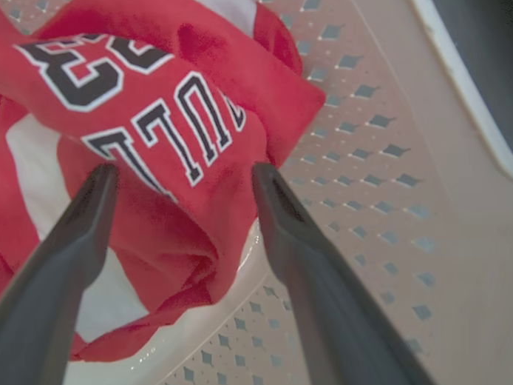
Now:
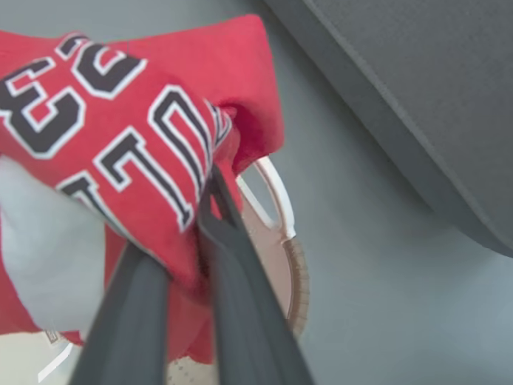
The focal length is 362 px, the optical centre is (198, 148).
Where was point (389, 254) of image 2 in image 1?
hidden
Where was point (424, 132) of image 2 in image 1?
out of view
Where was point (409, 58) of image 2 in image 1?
out of view
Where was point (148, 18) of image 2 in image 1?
out of view
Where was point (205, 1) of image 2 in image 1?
out of view
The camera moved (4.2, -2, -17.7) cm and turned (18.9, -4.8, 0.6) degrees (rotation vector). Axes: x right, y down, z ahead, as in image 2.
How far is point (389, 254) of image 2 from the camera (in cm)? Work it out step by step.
Match in image 1: hidden, so can't triangulate
Estimated depth ~ 42.6 cm
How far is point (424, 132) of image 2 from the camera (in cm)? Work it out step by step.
Match in image 1: out of view, so can't triangulate
Estimated depth ~ 33.7 cm
